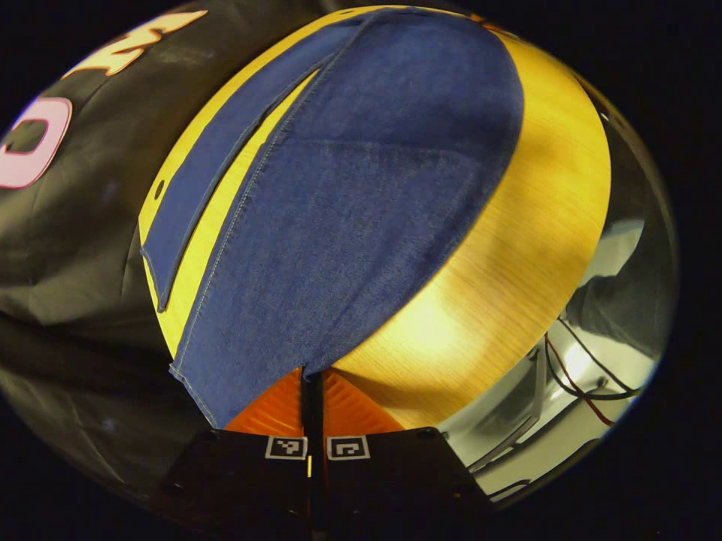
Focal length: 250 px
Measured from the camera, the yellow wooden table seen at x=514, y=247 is 0.106 meters away.
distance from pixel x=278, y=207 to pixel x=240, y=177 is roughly 0.102 meters
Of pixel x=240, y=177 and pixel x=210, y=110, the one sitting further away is pixel x=210, y=110.
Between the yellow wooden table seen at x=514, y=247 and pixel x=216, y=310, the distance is 0.250 meters.
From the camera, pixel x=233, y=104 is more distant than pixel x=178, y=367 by 0.048 meters.
